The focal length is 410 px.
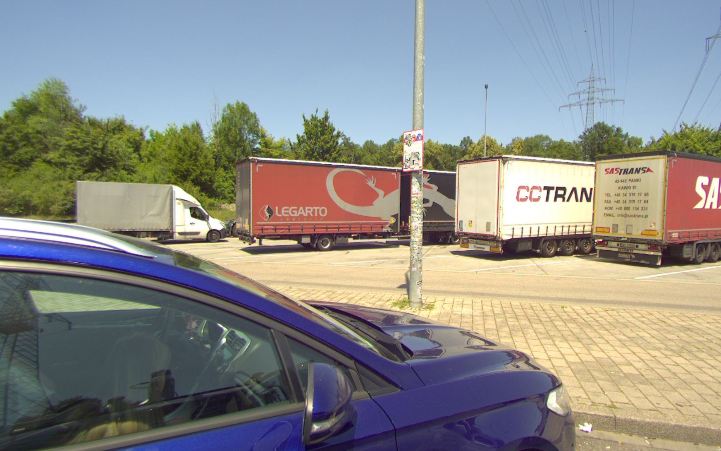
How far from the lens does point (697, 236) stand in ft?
51.1

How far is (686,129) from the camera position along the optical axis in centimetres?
3917

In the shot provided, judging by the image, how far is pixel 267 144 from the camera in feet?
139

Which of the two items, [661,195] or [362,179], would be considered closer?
[661,195]

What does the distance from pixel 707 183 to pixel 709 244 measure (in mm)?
2532

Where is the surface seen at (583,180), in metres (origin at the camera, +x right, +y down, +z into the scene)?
(10.16, -1.96, 18.46)

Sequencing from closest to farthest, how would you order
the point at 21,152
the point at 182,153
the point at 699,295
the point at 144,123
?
the point at 699,295 → the point at 182,153 → the point at 21,152 → the point at 144,123

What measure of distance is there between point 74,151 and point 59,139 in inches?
56.7

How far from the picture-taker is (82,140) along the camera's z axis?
35293mm

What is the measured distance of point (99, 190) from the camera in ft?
67.7

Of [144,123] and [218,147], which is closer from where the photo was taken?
[218,147]

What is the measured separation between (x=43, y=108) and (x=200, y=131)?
1418 cm

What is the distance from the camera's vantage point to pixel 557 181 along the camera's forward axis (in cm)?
1747

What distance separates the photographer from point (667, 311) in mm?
6306

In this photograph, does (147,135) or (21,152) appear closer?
(21,152)

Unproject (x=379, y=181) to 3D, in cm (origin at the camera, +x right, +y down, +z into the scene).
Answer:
(93, -210, 2054)

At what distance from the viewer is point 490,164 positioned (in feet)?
52.7

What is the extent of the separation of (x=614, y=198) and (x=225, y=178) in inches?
1381

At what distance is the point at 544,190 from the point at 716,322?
12060 mm

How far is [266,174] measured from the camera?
17.6 m

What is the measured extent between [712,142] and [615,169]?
29.7m

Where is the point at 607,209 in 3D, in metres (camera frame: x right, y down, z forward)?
(9.60, -0.61, 15.79)

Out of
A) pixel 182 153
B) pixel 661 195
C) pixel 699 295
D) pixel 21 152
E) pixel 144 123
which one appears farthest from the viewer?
pixel 144 123
